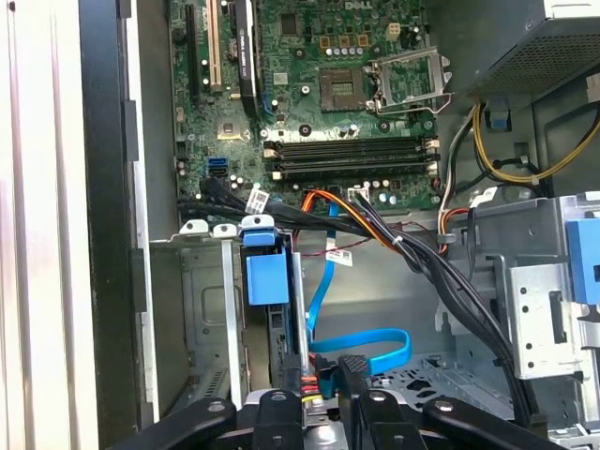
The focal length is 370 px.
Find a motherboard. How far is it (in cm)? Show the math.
Pixel: (303, 96)
Edges: (174, 105), (430, 105)
Size in pixels = 430 - 174 = 256 px
Actual size ~ 23.7 cm
Distance = focal length * actual size / size in pixels = 370 * 23.7 / 256 = 34.3 cm
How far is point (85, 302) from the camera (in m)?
0.345
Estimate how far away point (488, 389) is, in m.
0.286
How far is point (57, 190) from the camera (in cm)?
35.0
